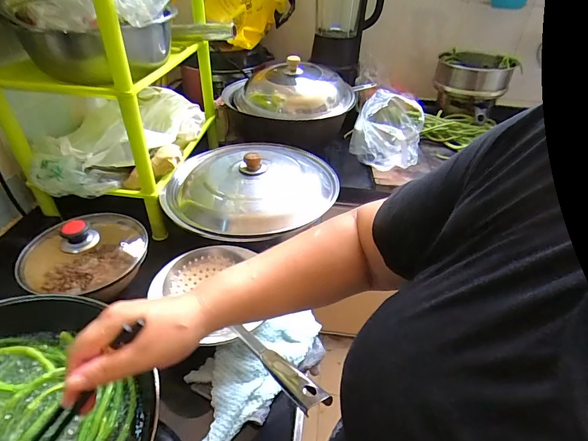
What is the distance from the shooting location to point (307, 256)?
0.372 meters

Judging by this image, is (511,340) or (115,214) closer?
(511,340)

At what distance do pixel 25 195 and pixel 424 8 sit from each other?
4.486ft

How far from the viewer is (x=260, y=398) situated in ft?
1.629

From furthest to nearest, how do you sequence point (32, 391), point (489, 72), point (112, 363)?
point (489, 72)
point (32, 391)
point (112, 363)

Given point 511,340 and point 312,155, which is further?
point 312,155

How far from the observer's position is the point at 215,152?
83.1 cm

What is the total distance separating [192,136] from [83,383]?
0.696 meters

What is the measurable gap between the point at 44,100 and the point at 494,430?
0.926 metres

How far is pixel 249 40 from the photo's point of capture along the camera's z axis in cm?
106.2

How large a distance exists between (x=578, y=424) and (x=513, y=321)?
50 mm

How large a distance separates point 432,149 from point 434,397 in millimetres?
997

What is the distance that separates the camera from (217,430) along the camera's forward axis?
460 mm

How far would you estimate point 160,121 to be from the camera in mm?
873

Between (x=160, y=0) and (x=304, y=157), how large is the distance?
0.391 m

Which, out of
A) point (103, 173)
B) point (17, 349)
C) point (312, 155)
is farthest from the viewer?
point (312, 155)

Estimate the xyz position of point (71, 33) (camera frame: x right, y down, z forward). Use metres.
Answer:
(-0.357, -0.301, 0.588)

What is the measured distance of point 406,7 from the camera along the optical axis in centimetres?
124.4

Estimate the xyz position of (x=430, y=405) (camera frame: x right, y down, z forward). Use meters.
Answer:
(0.077, 0.105, 0.207)

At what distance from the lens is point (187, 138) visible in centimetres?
87.6

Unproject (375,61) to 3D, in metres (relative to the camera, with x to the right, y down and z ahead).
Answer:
(0.270, -0.529, 1.216)

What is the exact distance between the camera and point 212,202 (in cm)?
70.5

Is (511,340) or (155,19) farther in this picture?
(155,19)
